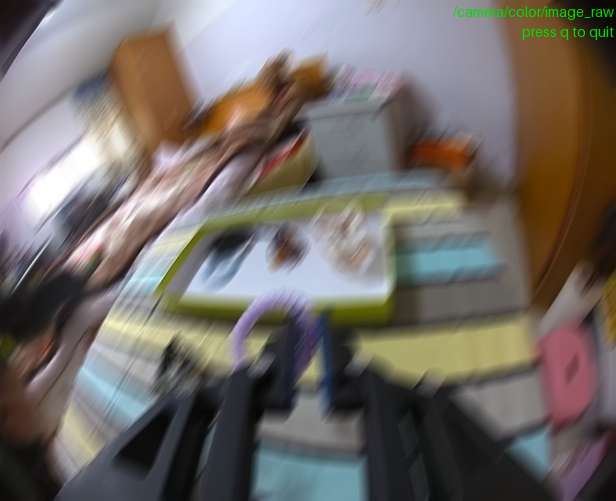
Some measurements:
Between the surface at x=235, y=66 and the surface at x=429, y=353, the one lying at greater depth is the surface at x=235, y=66.
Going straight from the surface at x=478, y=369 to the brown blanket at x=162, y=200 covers 118.5 centimetres.
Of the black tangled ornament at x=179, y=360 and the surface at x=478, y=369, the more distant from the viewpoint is the black tangled ornament at x=179, y=360.
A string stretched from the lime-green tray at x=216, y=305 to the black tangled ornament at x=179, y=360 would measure 7.0 centimetres.
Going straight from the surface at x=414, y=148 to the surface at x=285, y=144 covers 63.4 centimetres.
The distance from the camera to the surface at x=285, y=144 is 105.4 centimetres.
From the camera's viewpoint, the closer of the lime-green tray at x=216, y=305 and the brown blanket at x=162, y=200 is the lime-green tray.
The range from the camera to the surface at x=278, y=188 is 96.5 centimetres.
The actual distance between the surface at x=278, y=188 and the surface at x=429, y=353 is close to 91.4 centimetres.
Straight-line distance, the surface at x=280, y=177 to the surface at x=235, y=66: 131.9 centimetres.
